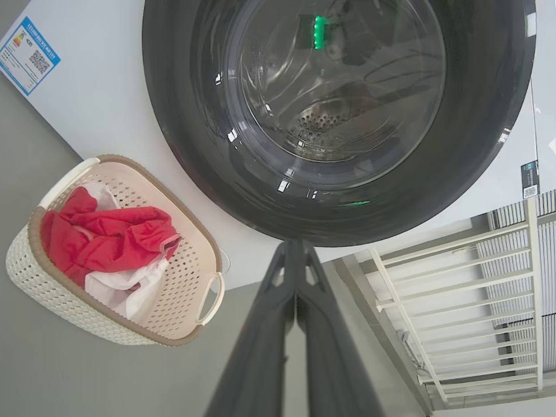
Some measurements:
Which is at a greater distance from the camera, the spot at pixel (286, 24) or the spot at pixel (421, 18)? The spot at pixel (286, 24)
What's the 3D distance the spot at pixel (70, 26) to the spot at pixel (15, 234)? In mm, please. 315 mm
At what distance from the camera does the spot at pixel (498, 103) appear? In mm, please. 337 mm
Tell me the distance between the camera and the spot at pixel (15, 234). In mm, please. 427 mm
